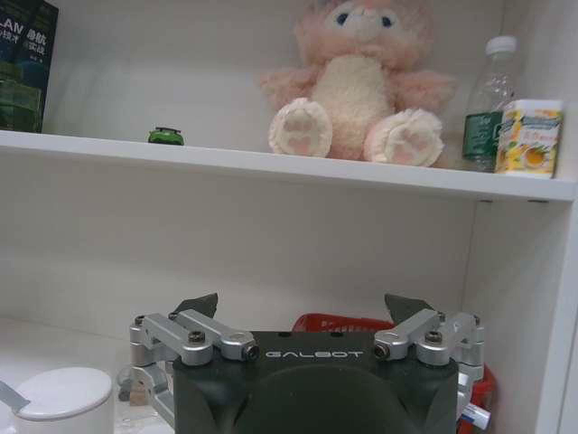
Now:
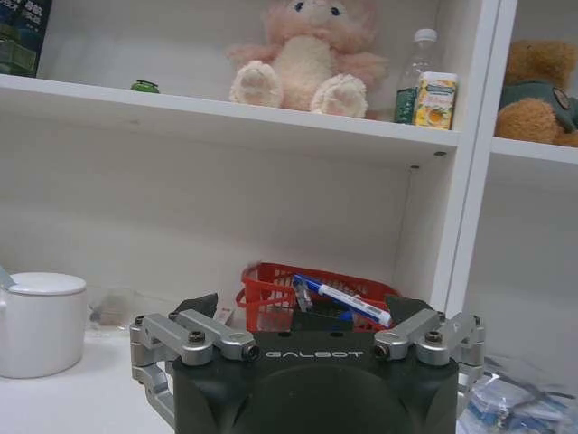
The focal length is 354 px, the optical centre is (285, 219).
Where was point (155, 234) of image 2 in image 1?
[184, 282]
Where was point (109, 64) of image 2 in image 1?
[122, 93]
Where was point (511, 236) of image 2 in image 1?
out of view
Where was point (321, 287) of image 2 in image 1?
hidden
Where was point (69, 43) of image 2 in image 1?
[78, 73]
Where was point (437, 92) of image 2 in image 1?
[536, 126]
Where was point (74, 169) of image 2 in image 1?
[91, 212]
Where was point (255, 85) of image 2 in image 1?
[301, 129]
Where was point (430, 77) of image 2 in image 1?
[526, 106]
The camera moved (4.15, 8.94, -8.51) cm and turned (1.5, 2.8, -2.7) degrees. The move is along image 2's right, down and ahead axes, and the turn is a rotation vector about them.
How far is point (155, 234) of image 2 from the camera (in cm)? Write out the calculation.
Same point in image 1: (184, 282)
Lens distortion: small
With the camera's turn undone = (184, 282) rotated by (-1.5, -2.8, 2.7) degrees = (161, 287)
Shift in y = 287 - 234 = 53 px
Pixels from centre = 287 - 219 = 68 px
Depth = (focal length × move down - pixels from centre × move ahead) / shift = (354 × 8.94 - 68 × (-8.51)) / 53 = (3164.76 - (-578.68)) / 53 = 3743.44 / 53 = 70.6 cm
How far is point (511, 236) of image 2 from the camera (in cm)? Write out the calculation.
Same point in image 1: out of view, so can't triangulate
Estimated depth ≈ 63.3 cm
